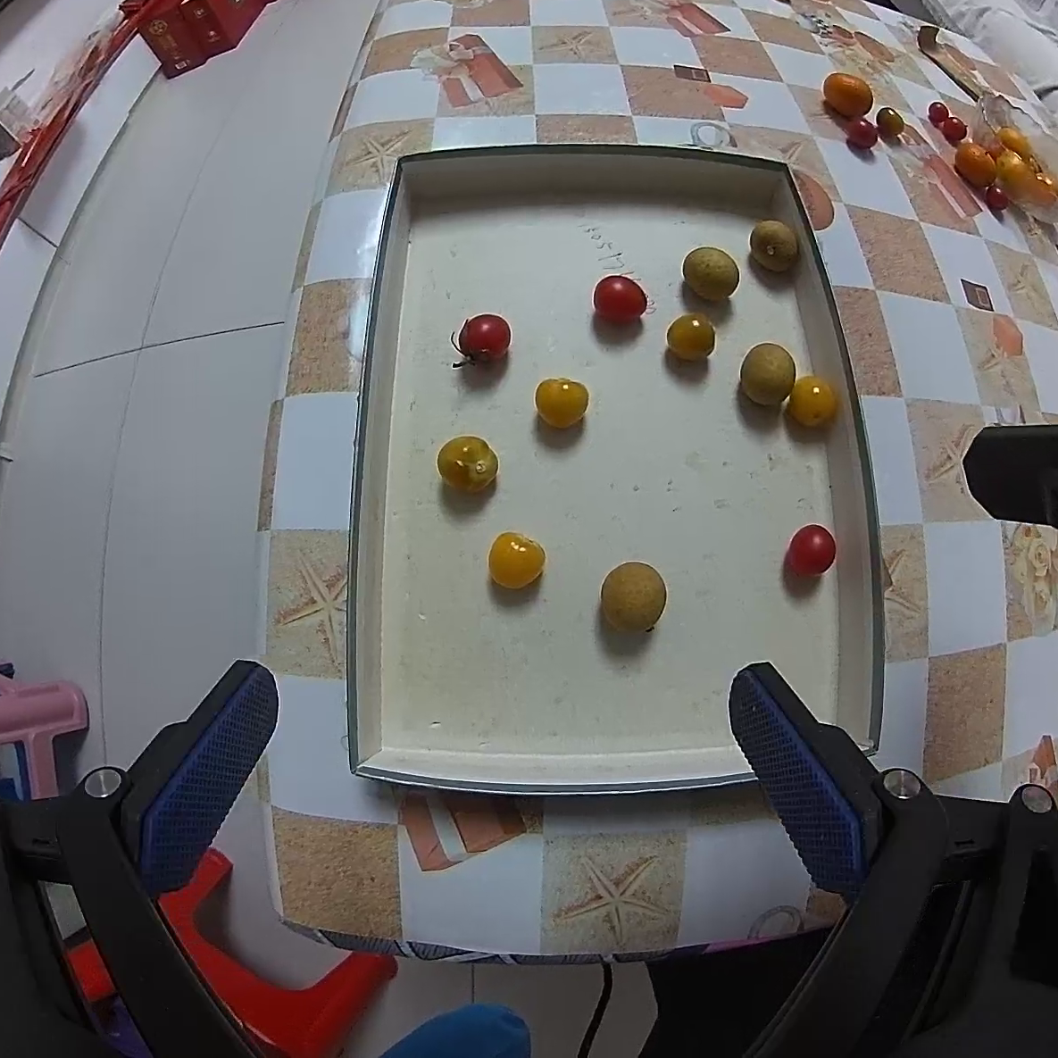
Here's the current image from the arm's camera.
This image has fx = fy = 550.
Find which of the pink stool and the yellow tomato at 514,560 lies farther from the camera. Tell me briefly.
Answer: The pink stool, I'd say.
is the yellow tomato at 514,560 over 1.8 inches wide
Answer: no
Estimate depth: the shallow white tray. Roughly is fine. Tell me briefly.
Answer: Maybe 9 inches.
